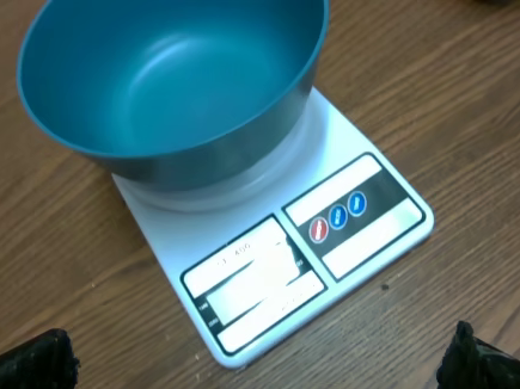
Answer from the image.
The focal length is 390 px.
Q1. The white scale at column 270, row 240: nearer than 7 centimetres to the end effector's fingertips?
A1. nope

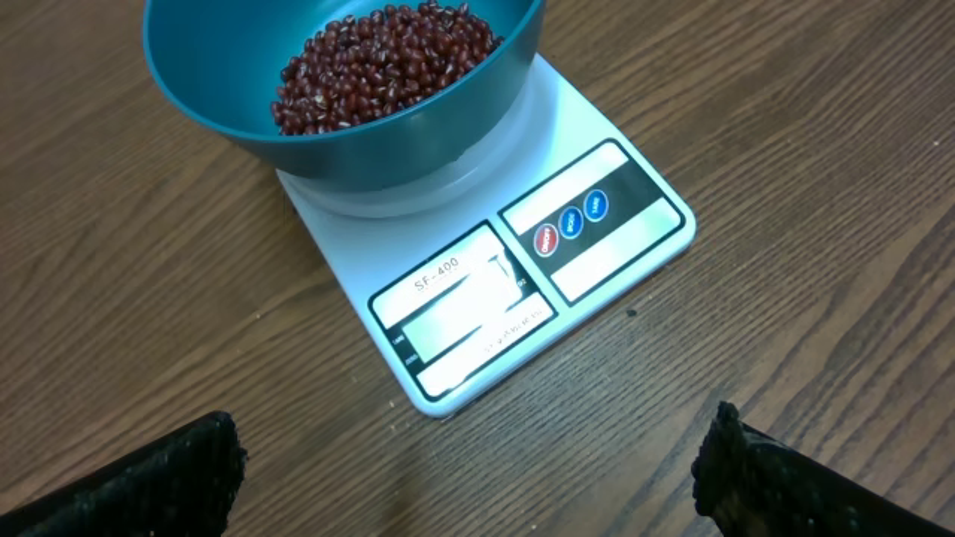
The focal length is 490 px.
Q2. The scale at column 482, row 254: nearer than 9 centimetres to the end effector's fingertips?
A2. nope

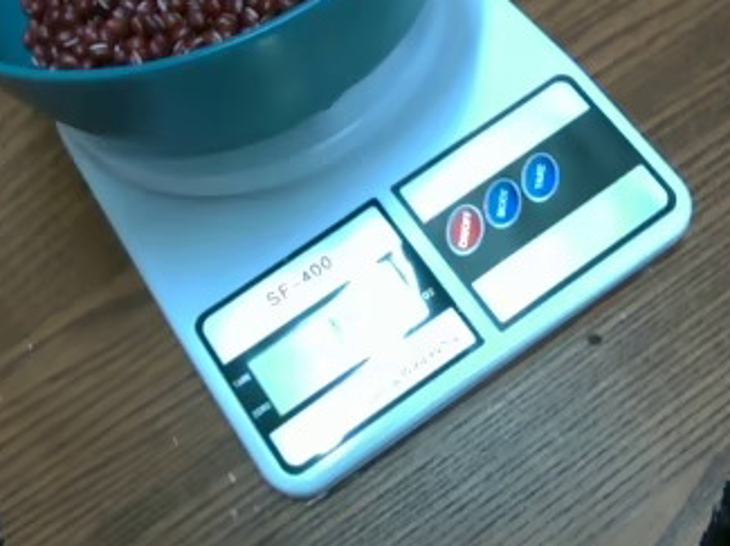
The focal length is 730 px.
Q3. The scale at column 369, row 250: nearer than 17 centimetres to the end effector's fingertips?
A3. yep

